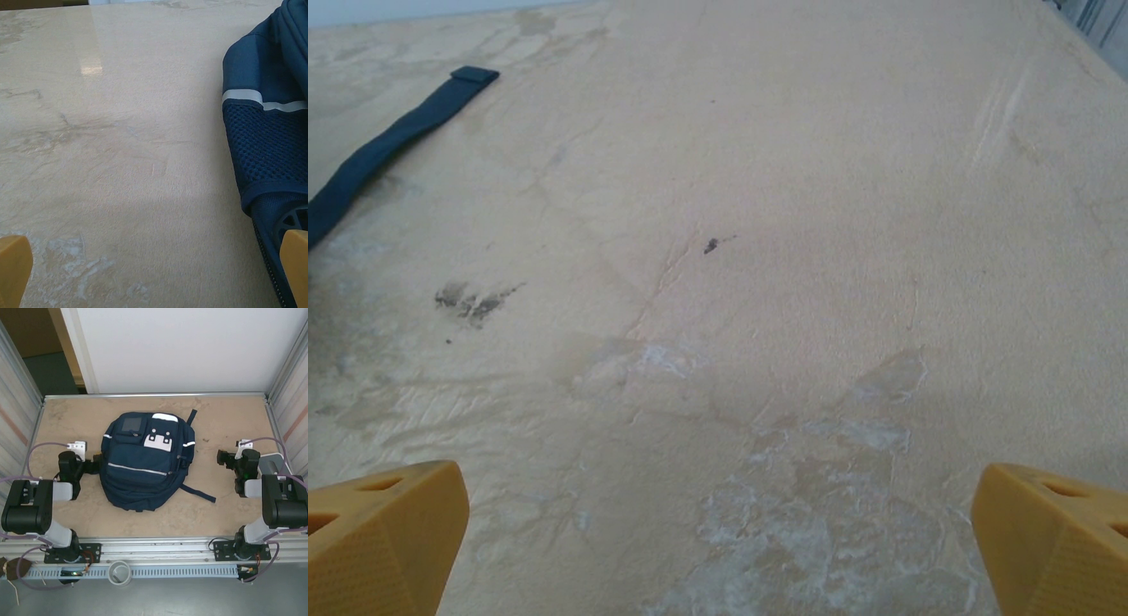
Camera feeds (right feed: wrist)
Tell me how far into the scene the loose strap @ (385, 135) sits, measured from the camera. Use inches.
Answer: I'd say 10.5 inches.
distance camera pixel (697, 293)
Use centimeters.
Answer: 19.5 centimeters, roughly.
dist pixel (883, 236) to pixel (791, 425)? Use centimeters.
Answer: Close to 9.1 centimeters.
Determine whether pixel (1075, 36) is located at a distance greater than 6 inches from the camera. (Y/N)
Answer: Y
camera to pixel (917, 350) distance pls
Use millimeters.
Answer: Looks like 173 millimeters.
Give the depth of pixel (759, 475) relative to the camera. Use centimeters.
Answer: Its depth is about 15.2 centimeters.
